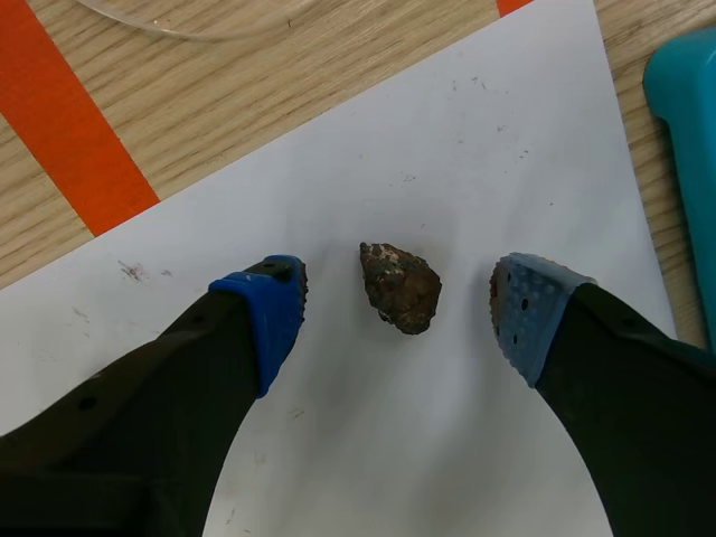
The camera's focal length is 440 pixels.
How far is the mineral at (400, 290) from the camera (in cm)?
11.1
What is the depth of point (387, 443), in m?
0.145
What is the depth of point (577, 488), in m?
0.161
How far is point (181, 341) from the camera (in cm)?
8.3
